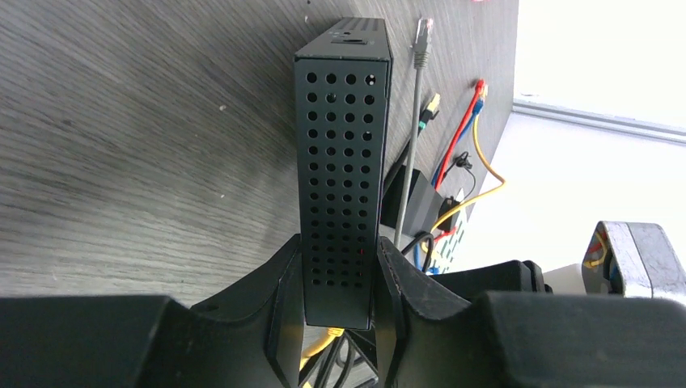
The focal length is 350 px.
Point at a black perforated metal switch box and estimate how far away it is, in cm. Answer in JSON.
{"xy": [344, 62], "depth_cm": 9.4}
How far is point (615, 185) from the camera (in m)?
0.814
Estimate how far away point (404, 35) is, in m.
0.298
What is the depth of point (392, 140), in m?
0.345
